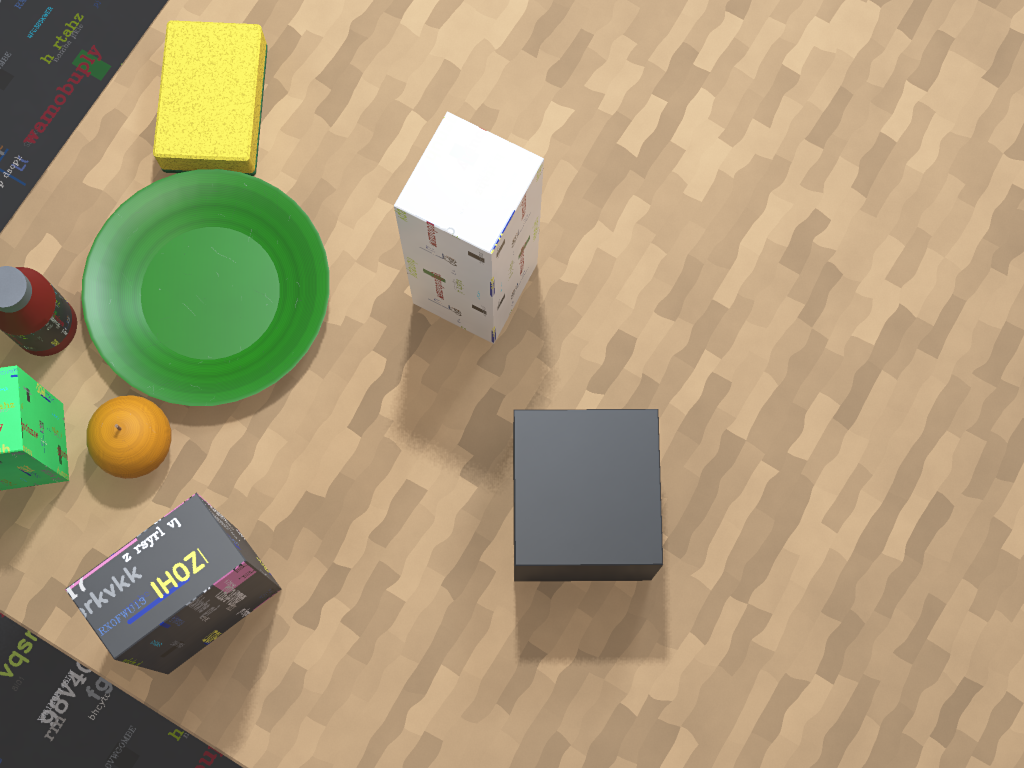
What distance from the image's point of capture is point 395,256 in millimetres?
1195

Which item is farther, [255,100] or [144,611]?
[255,100]

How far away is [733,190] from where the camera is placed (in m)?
1.209

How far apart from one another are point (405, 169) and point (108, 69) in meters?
1.158

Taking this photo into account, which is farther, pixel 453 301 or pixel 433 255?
pixel 453 301

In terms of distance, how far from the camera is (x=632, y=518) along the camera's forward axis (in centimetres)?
105.5

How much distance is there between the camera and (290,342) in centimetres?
116.3

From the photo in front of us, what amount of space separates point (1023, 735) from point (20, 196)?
1.579 m

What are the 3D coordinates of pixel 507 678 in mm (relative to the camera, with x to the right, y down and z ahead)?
(-3, 211, 1120)

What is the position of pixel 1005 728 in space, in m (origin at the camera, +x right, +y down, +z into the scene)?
(0.351, 0.245, 1.113)

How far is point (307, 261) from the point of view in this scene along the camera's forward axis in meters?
1.177

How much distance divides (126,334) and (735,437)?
46.0cm

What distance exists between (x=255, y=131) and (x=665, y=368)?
36.2 centimetres

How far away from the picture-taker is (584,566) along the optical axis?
1.053 m

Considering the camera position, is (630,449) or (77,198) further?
(77,198)

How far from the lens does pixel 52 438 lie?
44.13 inches

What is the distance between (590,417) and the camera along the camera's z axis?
107.1 centimetres
